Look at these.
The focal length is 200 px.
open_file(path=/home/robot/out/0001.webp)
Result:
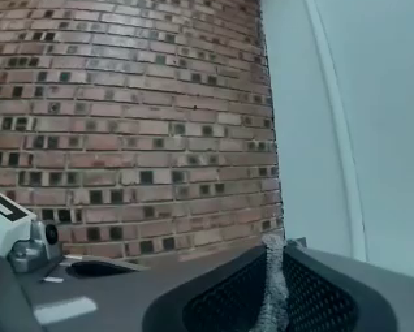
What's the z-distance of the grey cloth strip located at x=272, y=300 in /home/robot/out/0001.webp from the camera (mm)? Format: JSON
{"result_mm": 94}
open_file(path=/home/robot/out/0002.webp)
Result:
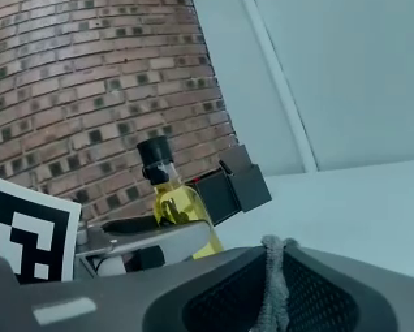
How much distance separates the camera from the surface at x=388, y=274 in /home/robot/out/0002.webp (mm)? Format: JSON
{"result_mm": 49}
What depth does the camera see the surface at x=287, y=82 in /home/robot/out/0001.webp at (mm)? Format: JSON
{"result_mm": 787}
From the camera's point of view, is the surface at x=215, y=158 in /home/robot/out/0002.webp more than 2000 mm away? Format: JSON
{"result": false}
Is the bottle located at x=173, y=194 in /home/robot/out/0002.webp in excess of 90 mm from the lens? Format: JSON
{"result": true}
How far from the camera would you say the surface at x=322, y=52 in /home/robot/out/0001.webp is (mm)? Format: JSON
{"result_mm": 552}
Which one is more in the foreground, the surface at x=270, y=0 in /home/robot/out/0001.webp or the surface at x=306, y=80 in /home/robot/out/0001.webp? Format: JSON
{"result": "surface at x=306, y=80 in /home/robot/out/0001.webp"}
